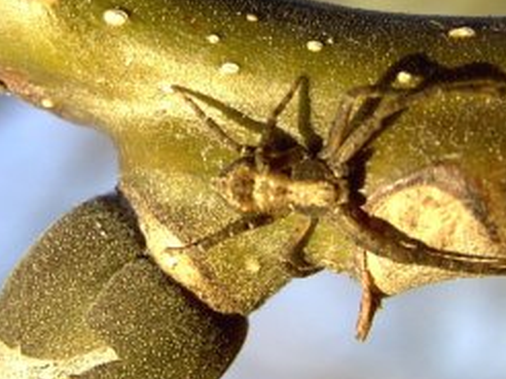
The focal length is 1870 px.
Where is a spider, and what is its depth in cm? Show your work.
Position in the image: (336, 169)
Edges: (217, 182), (504, 91)
Span in the image = sqrt((504 - 217)^2 + (182 - 91)^2) = 301 px
Actual span: about 1.2 cm
Depth = focal length * actual span / span in the image = 1870 * 1.2 / 301 = 7.5 cm
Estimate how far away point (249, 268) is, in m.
0.075
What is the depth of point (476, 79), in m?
0.070
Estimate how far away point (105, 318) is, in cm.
7.5
